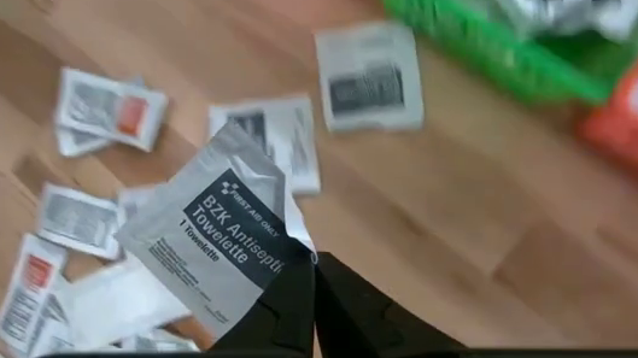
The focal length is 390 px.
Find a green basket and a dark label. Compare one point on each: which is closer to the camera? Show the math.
Green basket: at (555, 70), depth ≈ 13.5 cm
Dark label: at (230, 224), depth ≈ 11.3 cm
Compare the depths: 11.3 < 13.5
Closer to the camera: dark label
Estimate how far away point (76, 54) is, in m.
0.241
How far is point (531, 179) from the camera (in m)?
0.185
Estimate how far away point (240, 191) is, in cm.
11.3
